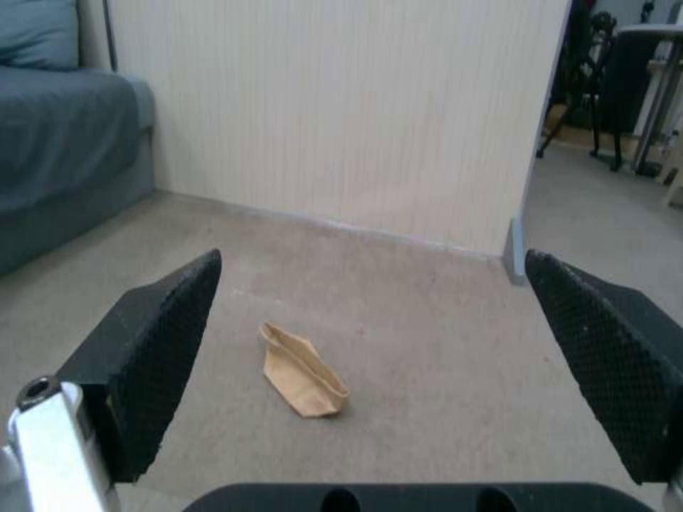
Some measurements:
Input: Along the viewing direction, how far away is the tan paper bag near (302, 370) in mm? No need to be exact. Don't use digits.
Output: six hundred eight millimetres
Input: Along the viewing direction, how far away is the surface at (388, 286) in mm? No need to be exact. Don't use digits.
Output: nine hundred five millimetres
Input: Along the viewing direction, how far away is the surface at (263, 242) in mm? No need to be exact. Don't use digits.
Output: one thousand twenty-one millimetres
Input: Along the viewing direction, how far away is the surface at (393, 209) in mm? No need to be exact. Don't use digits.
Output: one thousand one hundred twenty-five millimetres
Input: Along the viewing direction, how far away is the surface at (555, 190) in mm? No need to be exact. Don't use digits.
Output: one thousand eight hundred sixty-three millimetres
